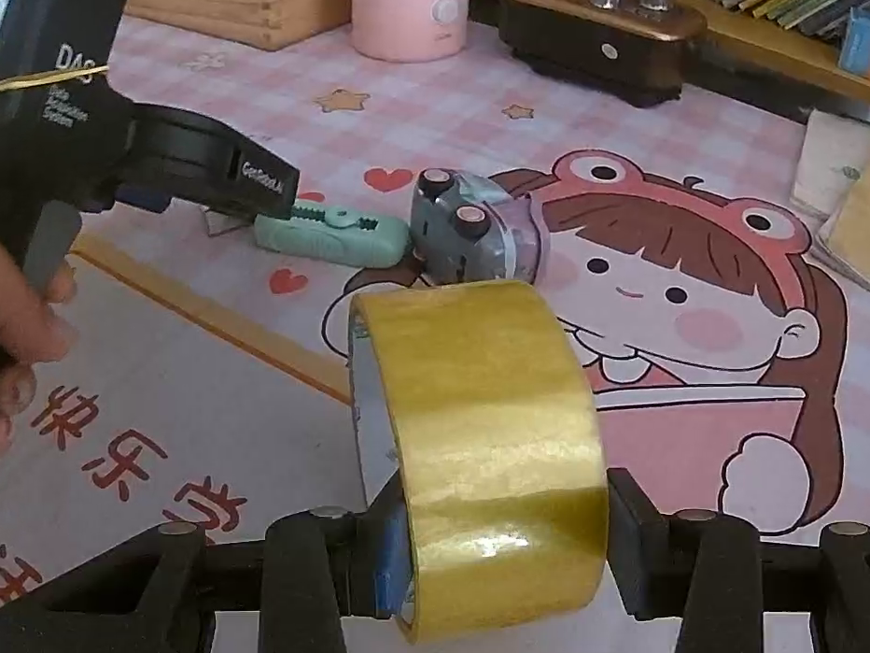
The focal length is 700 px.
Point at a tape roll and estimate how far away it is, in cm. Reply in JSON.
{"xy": [469, 382], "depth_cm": 12.6}
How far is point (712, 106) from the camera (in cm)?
45.1
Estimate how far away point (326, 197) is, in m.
0.330
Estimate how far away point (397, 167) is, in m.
0.355
